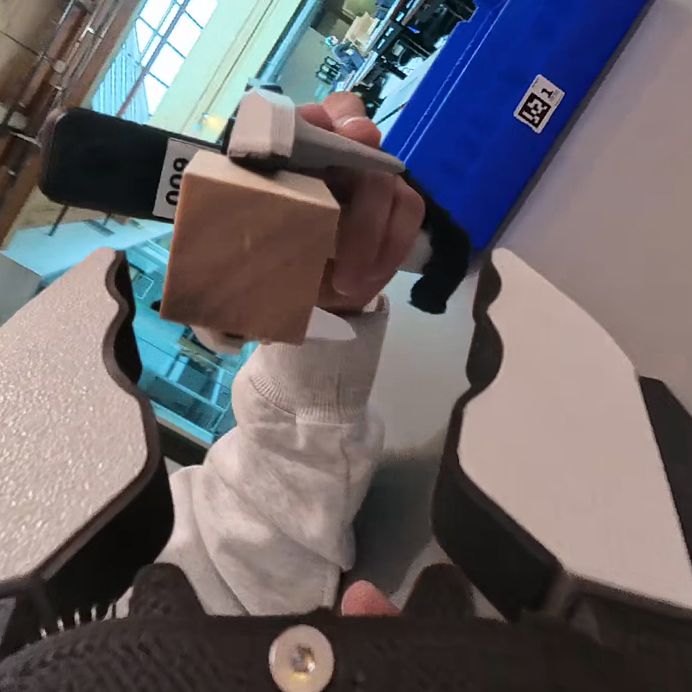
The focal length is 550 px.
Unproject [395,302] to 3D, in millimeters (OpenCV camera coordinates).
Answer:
(53, -56, 625)

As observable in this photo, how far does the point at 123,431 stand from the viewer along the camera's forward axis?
3.04 inches

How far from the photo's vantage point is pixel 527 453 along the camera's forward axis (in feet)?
0.26

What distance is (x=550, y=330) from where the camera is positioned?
100 millimetres

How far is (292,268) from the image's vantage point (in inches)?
5.19

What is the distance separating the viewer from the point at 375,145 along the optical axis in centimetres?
19.7

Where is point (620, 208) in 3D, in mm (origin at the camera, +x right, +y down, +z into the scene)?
(165, -88, 341)

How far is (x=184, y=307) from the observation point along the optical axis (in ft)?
0.43

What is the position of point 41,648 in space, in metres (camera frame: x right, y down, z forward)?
(-0.028, 0.027, 0.053)

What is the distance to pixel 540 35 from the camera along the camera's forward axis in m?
0.44

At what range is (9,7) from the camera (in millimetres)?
3731

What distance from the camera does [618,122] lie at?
397mm
